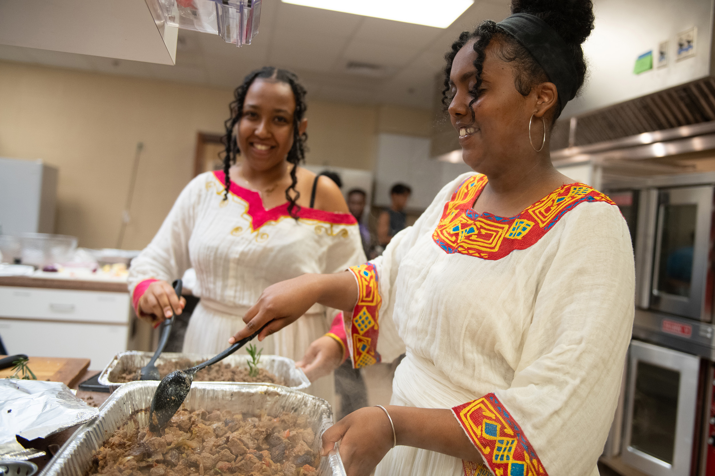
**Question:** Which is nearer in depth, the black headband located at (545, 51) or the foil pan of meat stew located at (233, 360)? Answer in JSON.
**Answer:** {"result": "black headband"}

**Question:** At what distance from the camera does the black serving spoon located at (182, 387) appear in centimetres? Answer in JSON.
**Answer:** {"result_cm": 102.0}

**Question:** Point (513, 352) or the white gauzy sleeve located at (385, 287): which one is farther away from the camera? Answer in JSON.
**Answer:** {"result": "white gauzy sleeve located at (385, 287)"}

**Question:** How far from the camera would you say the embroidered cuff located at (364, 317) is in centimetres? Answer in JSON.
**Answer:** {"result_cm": 116.9}

